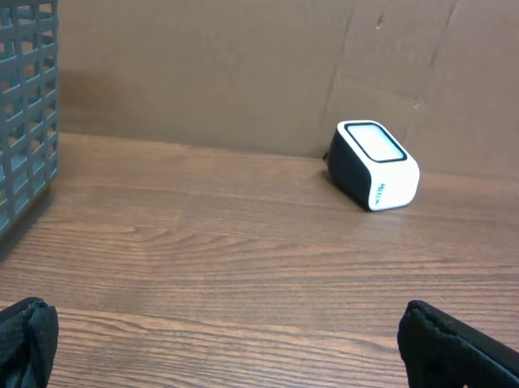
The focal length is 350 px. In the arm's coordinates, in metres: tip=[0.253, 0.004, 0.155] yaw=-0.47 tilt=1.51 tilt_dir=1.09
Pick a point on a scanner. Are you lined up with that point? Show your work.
Scanner: pixel (371, 164)
Where the gripper would land, going straight down: below the image
Gap right in the image ≈ 0.214 m
Gap up in the image ≈ 0.359 m
Image right, in the arm's axes = (cos(yaw), sin(yaw)) = (cos(-0.47), sin(-0.47)) = (0.892, -0.453)
Image up, in the arm's axes = (-sin(yaw), cos(yaw)) = (0.453, 0.892)
Move = gap right × image right + gap up × image up = 0.214 × (0.892, -0.453) + 0.359 × (0.453, 0.892) = (0.354, 0.223) m
Target = tip + move = (0.253, 0.004) + (0.354, 0.223) = (0.607, 0.227) m
Length of the move = √(0.354² + 0.223²) = 0.418 m
Lined up (within 0.02 m)? 0.418 ≥ 0.02, so no
